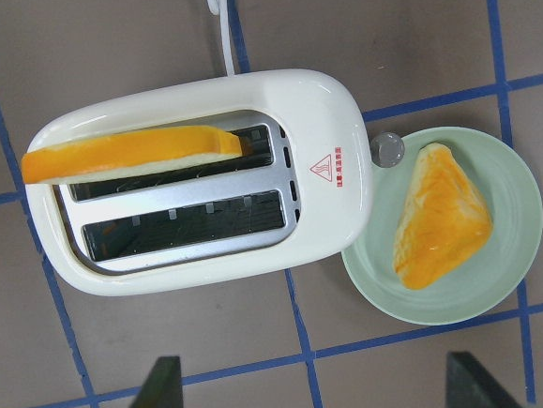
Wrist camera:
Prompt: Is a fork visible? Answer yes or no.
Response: no

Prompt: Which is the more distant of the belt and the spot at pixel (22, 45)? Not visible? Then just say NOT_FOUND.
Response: NOT_FOUND

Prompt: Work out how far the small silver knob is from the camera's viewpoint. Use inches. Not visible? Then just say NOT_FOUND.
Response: roughly 11.6 inches

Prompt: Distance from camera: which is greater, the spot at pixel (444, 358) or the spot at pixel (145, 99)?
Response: the spot at pixel (444, 358)

